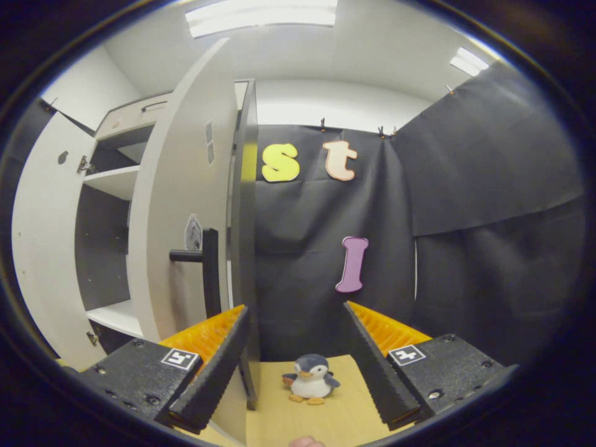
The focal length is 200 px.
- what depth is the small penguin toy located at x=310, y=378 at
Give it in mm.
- 418 millimeters
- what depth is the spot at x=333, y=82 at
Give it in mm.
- 1106 millimeters
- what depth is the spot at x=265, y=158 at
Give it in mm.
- 929 millimeters
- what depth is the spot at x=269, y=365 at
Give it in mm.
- 735 millimeters
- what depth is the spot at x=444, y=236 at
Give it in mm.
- 707 millimeters
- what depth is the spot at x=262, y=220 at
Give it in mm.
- 856 millimeters
